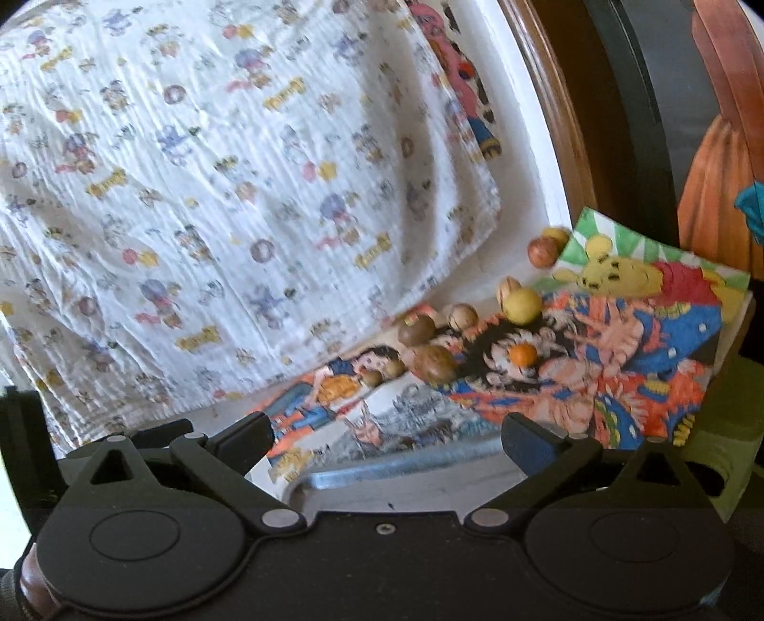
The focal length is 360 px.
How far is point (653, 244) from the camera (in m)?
0.53
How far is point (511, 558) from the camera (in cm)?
4.5
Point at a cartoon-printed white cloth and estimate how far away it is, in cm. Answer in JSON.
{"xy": [229, 186], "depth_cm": 45.5}
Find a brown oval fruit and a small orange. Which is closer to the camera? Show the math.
Brown oval fruit: pixel (418, 328), depth: about 57.4 cm
Small orange: pixel (524, 354), depth: about 44.2 cm
Comparison: 44.2 < 57.4
Closer: small orange
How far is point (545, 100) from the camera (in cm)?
54.4
